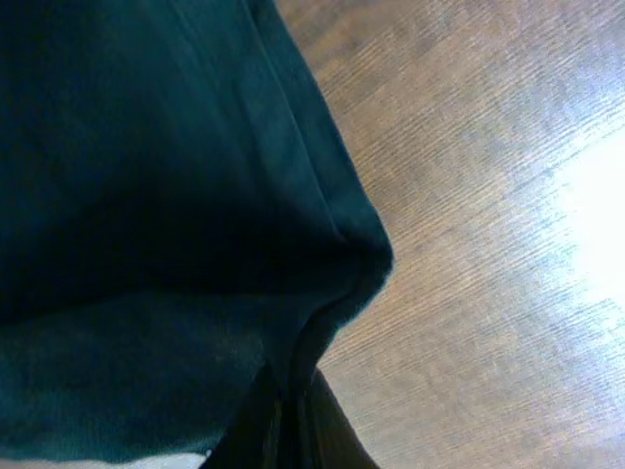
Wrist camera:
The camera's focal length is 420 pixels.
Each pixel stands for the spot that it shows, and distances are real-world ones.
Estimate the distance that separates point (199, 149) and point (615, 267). 159 mm.
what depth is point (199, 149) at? 160 mm.
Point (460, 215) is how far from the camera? 158 mm.
